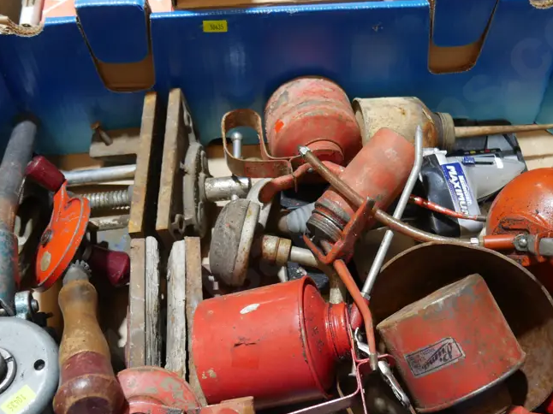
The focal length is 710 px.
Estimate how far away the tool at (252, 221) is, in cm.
61.8
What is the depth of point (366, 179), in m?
0.586
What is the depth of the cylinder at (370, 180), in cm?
61.0
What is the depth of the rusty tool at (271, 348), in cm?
55.0
